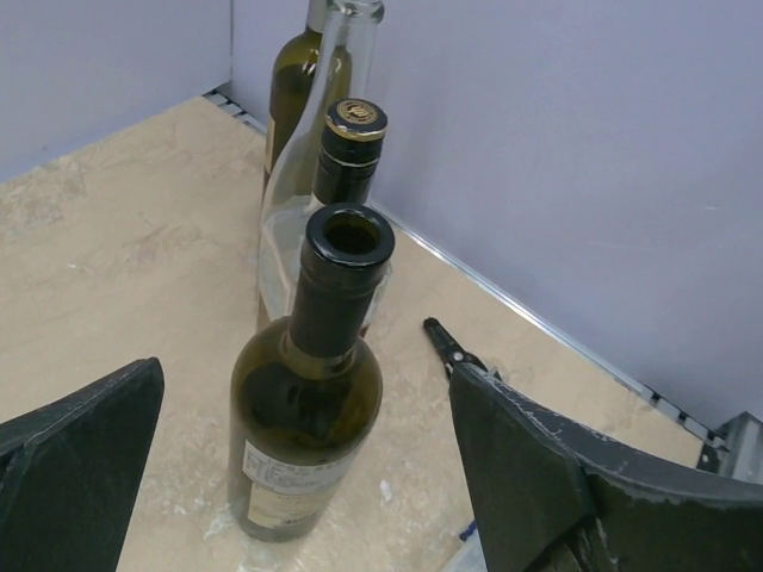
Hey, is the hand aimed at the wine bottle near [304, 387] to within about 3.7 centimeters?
no
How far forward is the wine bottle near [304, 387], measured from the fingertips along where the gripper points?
Looks like 3.4 centimeters.
